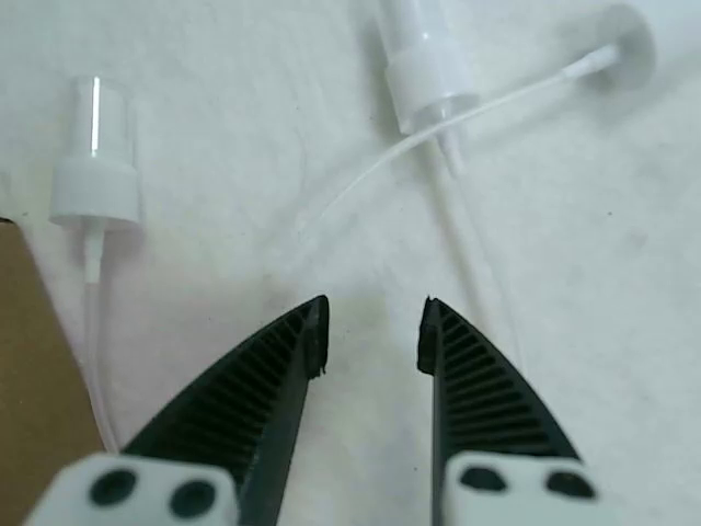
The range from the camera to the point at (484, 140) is 152 mm.
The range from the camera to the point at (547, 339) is 146 mm.
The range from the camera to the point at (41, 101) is 166 mm.
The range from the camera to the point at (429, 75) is 129 mm.
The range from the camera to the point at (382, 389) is 149 mm.
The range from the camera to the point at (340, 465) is 149 mm.
